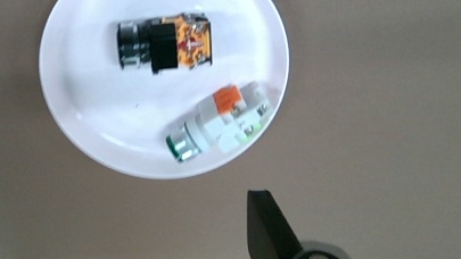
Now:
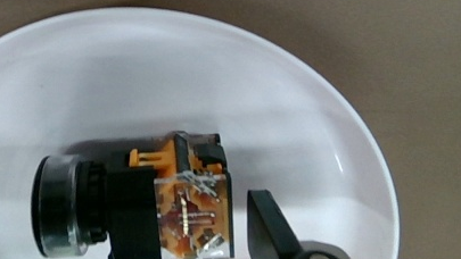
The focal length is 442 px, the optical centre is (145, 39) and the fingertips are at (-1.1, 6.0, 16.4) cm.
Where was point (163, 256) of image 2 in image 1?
[179, 65]
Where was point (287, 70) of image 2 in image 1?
out of view
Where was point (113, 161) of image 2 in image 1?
[154, 21]
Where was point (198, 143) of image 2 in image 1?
[194, 15]
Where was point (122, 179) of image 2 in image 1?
[159, 27]
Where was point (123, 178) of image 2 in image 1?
[159, 27]
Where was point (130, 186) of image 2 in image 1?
[163, 30]
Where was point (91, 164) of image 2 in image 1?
[143, 24]
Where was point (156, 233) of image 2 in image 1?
[175, 53]
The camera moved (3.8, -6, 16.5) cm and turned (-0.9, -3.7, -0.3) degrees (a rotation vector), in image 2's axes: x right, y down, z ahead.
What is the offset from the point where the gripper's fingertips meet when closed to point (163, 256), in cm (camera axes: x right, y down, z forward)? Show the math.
In image 1: (179, 65)
Lens distortion: small
Without the rotation = (179, 65) rotated by (0.9, 3.7, 0.3) degrees = (208, 58)
Disparity in y = 58 - 256 = -198 px
Pixels from centre = 58 - 39 = 19 px
Depth = (focal length * move down - pixels from centre * move ahead) / disparity = (442 * (-6) - 19 * 16.5) / (-198) = (-2652 - 313.5) / (-198) = -2965.5 / (-198) = 15.0 cm
Right of the camera = (x - centre x) * depth / focal length = (163 - 145) * 15.0 / 442 = 0.6 cm
Down from the camera = (y - centre y) * depth / focal length = (256 - 39) * 15.0 / 442 = 7.4 cm
Offset = (right, down, depth) - fingertips = (0.6, 7.4, 15.0) - (-1.1, 6.0, 16.4) = (1.7, 1.4, -1.4) cm
Would the fingertips close on that exact spot? maybe
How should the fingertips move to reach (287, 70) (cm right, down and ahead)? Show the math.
In image 1: out of view, so can't triangulate
Depth ~ 14.7 cm
Right of the camera = (x - centre x) * depth / focal length = (287 - 145) * 14.7 / 442 = 4.7 cm
Down from the camera = (y - centre y) * depth / focal length = (70 - 39) * 14.7 / 442 = 1.0 cm
Offset = (right, down, depth) - fingertips = (4.7, 1.0, 14.7) - (-1.1, 6.0, 16.4) = (5.8, -5.0, -1.7) cm
Would the fingertips close on that exact spot? no
